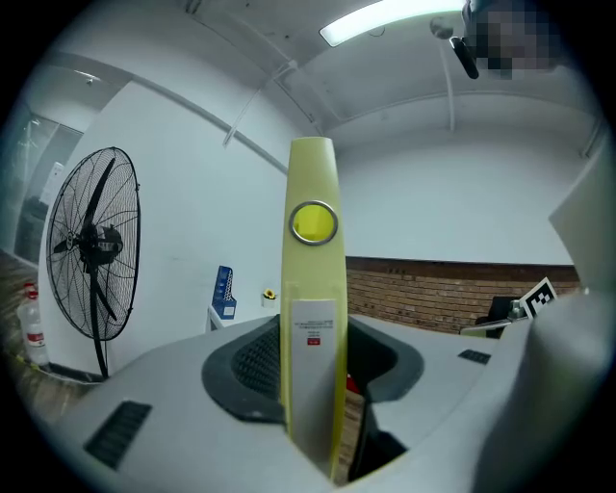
**Question:** Which has the larger distance to the camera, the surface at (177, 224) or the surface at (404, 223)?
**Answer:** The surface at (404, 223)

**Question:** Can you tell if the surface at (396, 135) is more than 90 cm away from the camera?
**Answer:** Yes

**Question:** Hey, which is nearer the camera, the surface at (183, 304) or the surface at (254, 170)?
**Answer:** The surface at (183, 304)

**Question:** Straight-line distance, the surface at (263, 205) to the surface at (323, 308)? I need it in cm.
**Answer:** 128.2 cm

**Question:** Quick one: the surface at (323, 308) nearer the lens than the surface at (263, 205)?
**Answer:** Yes

**Question:** Distance from the surface at (183, 304) to the surface at (404, 223)? I need it in cm.
**Answer:** 198.2 cm

